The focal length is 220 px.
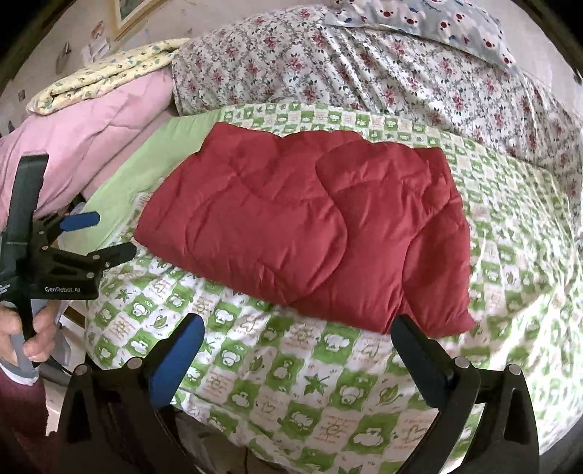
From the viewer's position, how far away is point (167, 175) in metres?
0.526

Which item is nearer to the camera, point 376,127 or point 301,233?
point 301,233

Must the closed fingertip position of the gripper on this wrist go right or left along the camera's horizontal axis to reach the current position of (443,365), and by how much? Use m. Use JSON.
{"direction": "right", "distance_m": 0.053}

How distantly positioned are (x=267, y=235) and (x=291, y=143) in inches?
7.48

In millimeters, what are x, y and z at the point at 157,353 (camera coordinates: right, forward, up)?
(-54, 69, -41)

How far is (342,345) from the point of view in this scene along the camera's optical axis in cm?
22.2

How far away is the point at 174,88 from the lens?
0.631 meters

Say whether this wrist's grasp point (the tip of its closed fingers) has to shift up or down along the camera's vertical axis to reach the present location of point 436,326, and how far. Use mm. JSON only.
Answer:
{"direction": "down", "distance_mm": 35}

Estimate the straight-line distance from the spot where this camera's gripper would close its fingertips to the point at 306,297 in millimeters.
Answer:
90

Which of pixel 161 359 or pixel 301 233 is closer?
pixel 161 359

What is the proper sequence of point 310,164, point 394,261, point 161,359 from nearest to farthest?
1. point 161,359
2. point 394,261
3. point 310,164

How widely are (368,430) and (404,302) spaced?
13.0cm

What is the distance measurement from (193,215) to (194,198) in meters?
0.032

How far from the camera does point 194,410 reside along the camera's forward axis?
0.691ft

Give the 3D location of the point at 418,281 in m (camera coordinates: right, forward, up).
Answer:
(0.119, 0.193, -0.031)

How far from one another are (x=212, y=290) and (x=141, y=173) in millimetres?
551

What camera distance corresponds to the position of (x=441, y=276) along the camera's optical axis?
0.607ft

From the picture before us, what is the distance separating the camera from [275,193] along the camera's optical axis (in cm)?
26.2

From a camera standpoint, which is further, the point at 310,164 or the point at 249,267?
the point at 310,164

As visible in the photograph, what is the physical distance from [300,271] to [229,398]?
186 millimetres

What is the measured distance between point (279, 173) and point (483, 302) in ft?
1.041

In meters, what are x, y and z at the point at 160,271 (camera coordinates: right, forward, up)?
(-0.230, 0.330, -0.038)

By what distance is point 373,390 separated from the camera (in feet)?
0.591

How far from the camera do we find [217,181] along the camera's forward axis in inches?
11.89

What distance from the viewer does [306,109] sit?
56.8 centimetres

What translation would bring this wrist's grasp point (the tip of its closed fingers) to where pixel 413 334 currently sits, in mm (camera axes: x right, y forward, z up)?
(49, -48, 0)

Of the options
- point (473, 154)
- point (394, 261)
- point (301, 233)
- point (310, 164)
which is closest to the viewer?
point (394, 261)
